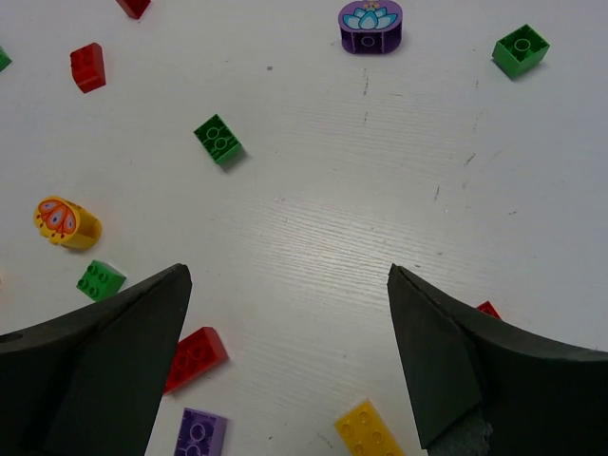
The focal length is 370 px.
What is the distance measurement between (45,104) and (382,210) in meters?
0.452

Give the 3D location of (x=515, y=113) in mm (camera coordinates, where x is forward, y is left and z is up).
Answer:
(339, -194, 110)

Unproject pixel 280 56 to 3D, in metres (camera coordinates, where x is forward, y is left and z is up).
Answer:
(0.414, 0.026, 0.198)

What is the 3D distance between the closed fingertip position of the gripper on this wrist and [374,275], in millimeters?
191

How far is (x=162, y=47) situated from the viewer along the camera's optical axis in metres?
0.457

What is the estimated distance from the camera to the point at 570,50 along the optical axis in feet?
1.128

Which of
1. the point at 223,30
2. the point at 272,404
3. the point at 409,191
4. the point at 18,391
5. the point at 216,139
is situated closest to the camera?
the point at 18,391

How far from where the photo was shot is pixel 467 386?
0.261 feet

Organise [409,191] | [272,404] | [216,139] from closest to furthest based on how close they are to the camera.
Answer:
[272,404] < [409,191] < [216,139]

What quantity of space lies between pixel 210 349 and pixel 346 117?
0.255 metres

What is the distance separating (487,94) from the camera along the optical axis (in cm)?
34.9

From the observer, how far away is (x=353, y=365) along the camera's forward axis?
310 millimetres

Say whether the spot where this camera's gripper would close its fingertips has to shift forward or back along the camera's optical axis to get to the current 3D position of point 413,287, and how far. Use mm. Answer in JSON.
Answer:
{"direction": "back", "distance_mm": 30}

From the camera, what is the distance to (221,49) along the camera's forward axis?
1.428ft

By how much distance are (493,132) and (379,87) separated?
0.118 metres

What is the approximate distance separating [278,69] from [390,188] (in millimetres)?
188

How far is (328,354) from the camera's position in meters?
0.317

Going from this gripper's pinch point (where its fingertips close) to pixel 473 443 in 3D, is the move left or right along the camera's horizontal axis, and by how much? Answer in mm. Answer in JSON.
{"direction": "right", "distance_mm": 43}

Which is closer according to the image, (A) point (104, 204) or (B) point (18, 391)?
(B) point (18, 391)

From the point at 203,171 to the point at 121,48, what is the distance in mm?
228

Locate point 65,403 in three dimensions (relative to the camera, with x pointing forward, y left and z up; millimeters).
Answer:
(72, 47, -33)

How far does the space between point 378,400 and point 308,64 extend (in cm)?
34.0

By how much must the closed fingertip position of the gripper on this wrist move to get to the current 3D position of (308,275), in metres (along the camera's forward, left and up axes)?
(0.190, -0.010, -0.021)

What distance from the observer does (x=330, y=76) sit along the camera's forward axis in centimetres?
39.3

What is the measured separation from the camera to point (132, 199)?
0.405 meters
